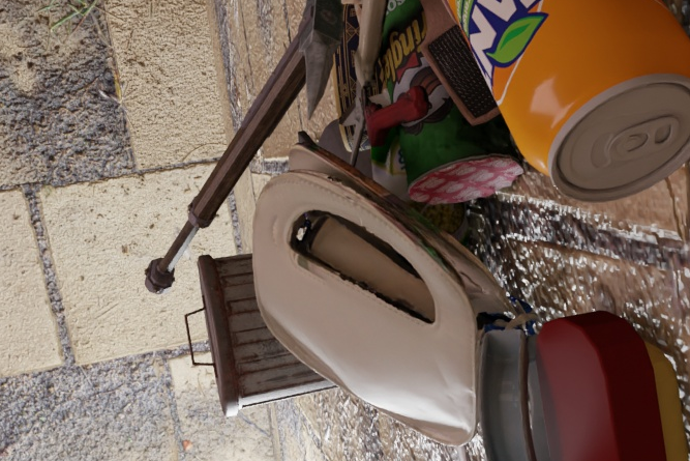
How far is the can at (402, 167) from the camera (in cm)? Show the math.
Endpoints: (419, 76), (446, 233)
Physical span: about 11.5 cm
Span in pixels = sqrt((446 - 419)^2 + (233 - 76)^2) = 159 px
Focal length: about 950 px
Depth = focal length * physical span / span in pixels = 950 * 11.5 / 159 = 68.7 cm
